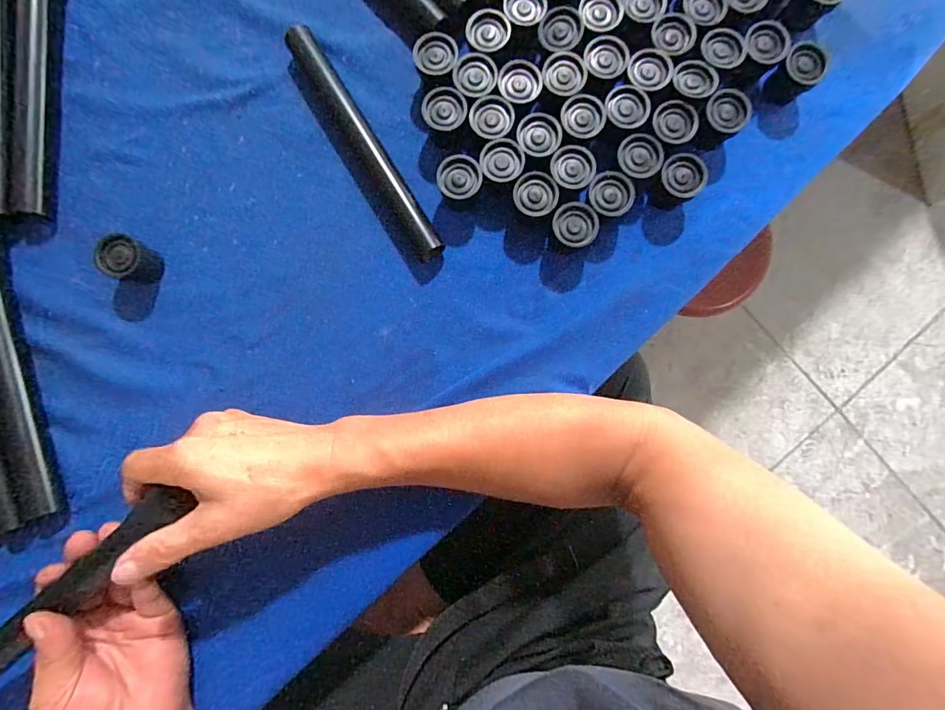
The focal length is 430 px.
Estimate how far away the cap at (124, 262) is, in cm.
35.5
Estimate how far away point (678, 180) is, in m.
0.339
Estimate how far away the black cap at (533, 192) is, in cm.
35.6
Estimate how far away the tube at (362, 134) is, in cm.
36.6
